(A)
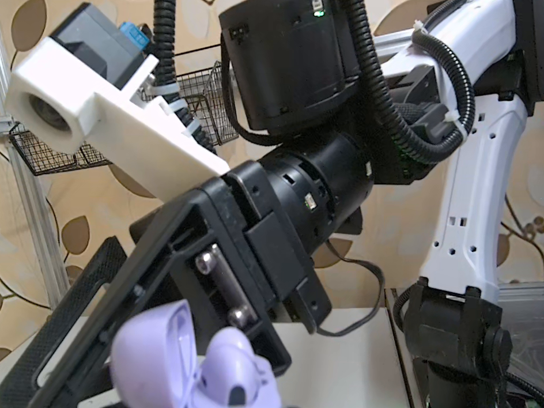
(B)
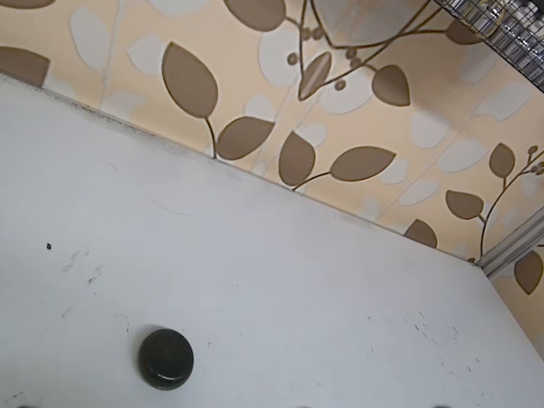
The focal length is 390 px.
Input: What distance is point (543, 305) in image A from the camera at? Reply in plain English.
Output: Point (543, 305) in image A sits 63.2 centimetres from the camera.
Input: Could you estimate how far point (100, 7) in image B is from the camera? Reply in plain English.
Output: In camera coordinates, point (100, 7) in image B has a depth of 48.8 centimetres.
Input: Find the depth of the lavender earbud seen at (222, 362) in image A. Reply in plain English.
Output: The camera sees the lavender earbud seen at (222, 362) in image A at a depth of 7.9 centimetres.
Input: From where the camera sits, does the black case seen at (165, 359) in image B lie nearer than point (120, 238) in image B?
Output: Yes.
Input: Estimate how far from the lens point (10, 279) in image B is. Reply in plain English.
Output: The picture puts point (10, 279) in image B at a depth of 30.6 centimetres.
